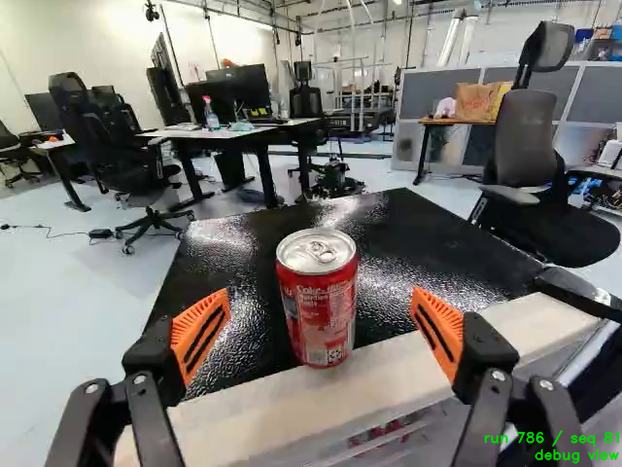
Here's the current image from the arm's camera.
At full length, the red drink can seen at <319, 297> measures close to 11cm.
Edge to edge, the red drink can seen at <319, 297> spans 5cm.
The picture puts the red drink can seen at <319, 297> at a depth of 15cm.
